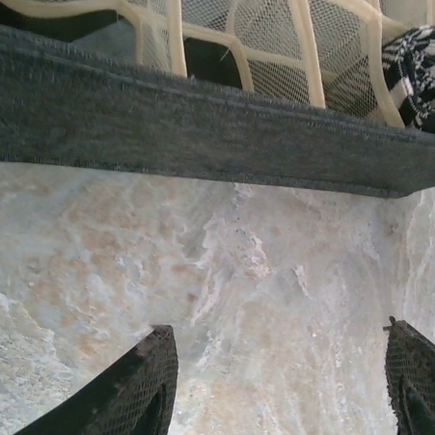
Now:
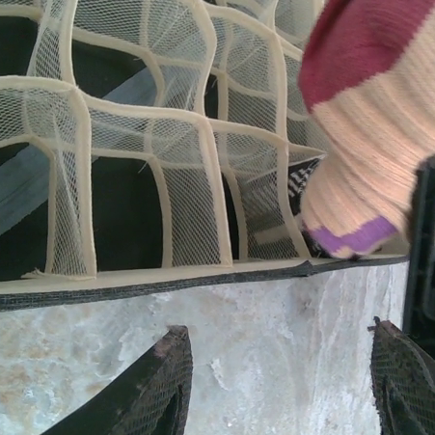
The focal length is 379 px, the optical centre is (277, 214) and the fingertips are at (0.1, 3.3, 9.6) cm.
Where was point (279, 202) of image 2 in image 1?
[371, 81]
